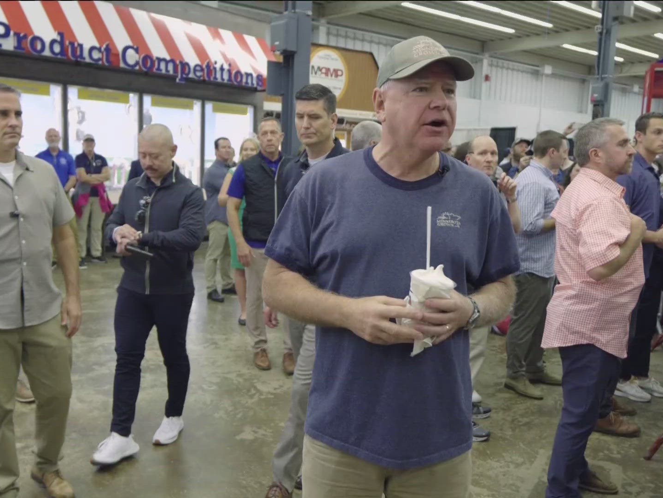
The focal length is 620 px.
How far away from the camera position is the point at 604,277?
9.51 ft

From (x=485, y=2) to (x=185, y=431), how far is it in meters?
14.3

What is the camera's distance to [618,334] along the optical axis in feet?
9.53

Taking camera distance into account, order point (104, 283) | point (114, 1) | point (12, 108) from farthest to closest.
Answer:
point (114, 1) → point (104, 283) → point (12, 108)

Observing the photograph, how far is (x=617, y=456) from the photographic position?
12.1 feet

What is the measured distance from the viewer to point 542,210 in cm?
436

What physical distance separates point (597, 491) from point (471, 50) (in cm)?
1856

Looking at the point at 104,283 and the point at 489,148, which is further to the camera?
the point at 104,283

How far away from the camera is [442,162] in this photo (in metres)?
1.72

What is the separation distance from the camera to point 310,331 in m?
2.90

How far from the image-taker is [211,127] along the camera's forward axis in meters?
11.3

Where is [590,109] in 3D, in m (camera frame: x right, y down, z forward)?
(10.39, -5.58, 25.05)

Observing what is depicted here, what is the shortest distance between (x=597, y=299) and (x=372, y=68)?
12.2ft

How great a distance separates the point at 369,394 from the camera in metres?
1.61

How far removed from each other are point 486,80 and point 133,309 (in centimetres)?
1851

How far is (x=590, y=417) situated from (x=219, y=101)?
9.71m

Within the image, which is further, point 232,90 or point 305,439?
point 232,90

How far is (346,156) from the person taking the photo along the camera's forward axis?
5.71 feet

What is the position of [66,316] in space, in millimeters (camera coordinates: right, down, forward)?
(-1279, 324, 2940)

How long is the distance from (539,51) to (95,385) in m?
21.2

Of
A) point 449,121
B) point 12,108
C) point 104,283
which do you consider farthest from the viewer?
point 104,283

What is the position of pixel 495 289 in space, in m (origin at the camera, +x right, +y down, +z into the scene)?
(0.47, 0.12, 1.78)

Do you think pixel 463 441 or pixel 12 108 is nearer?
pixel 463 441
